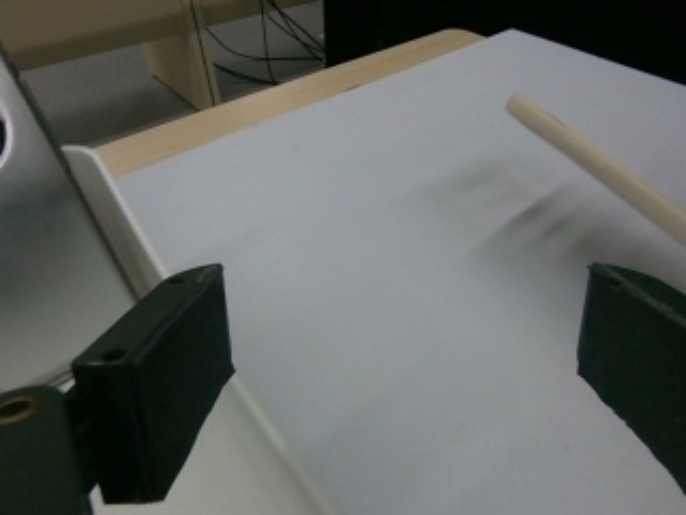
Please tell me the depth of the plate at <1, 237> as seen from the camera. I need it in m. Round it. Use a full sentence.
The camera is separated from the plate at <1, 237> by 0.22 m.
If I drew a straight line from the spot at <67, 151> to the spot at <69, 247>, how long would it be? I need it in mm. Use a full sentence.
Going straight from the spot at <67, 151> to the spot at <69, 247> covers 47 mm.
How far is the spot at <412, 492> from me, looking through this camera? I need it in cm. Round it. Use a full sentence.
The distance from the camera to the spot at <412, 492> is 21 cm.
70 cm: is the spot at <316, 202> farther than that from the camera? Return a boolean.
False
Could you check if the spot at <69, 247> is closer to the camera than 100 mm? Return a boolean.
False
